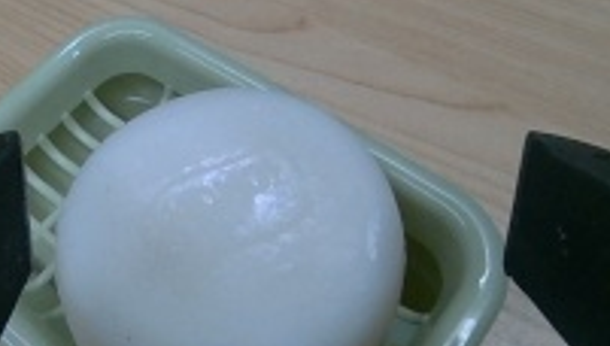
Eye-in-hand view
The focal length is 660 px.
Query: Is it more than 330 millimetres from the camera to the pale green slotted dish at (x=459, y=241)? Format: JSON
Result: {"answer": false}
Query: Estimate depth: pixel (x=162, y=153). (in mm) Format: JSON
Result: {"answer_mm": 123}
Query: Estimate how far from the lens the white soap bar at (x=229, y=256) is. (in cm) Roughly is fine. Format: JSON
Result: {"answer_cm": 11}
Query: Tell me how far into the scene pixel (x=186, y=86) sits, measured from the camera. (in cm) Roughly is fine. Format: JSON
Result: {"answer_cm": 17}
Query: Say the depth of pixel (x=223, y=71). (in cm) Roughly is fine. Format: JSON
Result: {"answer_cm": 16}
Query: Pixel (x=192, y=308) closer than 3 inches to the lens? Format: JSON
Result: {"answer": false}
